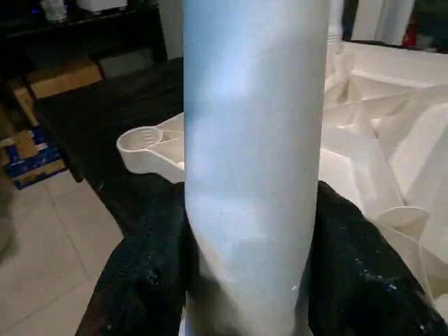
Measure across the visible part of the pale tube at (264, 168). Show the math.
Real span: about 4.0 cm
Edges: (185, 168), (318, 168)
Span in pixels = 318 - 185 = 133 px
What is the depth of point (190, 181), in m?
0.084
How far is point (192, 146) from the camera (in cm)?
8.1
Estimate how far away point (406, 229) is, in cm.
26.3
